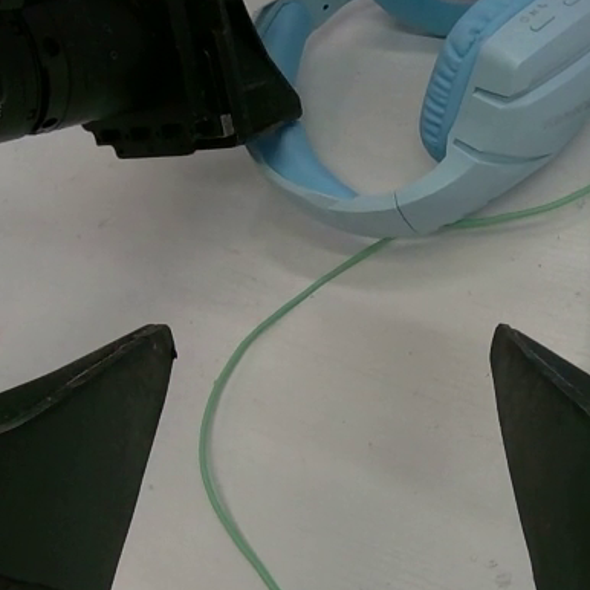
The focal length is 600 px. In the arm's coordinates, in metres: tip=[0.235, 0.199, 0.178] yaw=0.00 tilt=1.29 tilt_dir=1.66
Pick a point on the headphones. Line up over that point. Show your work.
Headphones: pixel (508, 38)
Spot straight below the gripper: (441, 432)
Gap right in the image ≈ 0.051 m
Gap up in the image ≈ 0.143 m
Image right, in the arm's axes = (cos(yaw), sin(yaw)) = (cos(0.00), sin(0.00)) = (1.000, 0.000)
Image up, in the arm's axes = (-sin(yaw), cos(yaw)) = (0.000, 1.000)
Move = gap right * image right + gap up * image up = 0.051 * (1.000, 0.000) + 0.143 * (0.000, 1.000) = (0.051, 0.143) m
Goal = tip + move = (0.235, 0.199) + (0.051, 0.143) = (0.286, 0.342) m
Length of the move = sqrt(0.051^2 + 0.143^2) = 0.152 m
Lined up before moving (within 0.02 m)? 0.152 >= 0.02, so no
